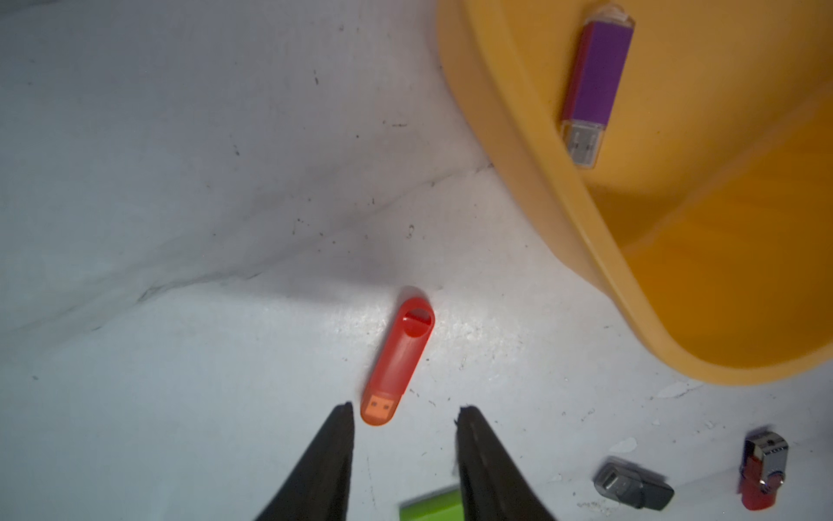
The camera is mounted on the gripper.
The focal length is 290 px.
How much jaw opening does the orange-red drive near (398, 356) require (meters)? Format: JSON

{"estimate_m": 0.018}

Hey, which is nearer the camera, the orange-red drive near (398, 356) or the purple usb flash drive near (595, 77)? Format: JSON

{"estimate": "purple usb flash drive"}

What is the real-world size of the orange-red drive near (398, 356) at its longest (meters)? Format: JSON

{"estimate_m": 0.067}

